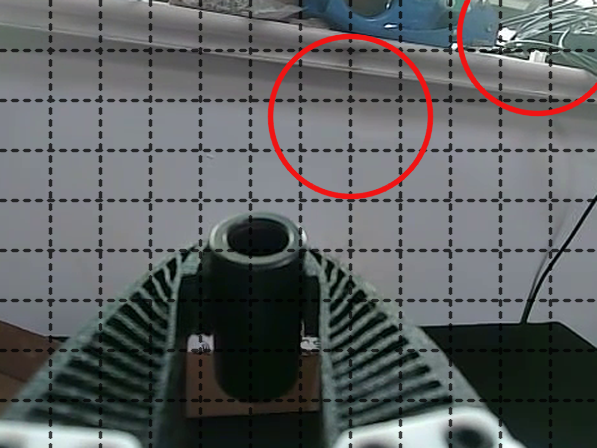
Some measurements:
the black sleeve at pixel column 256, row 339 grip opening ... 2.1 cm
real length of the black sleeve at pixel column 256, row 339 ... 4.2 cm
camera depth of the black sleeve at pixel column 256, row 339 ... 12.5 cm
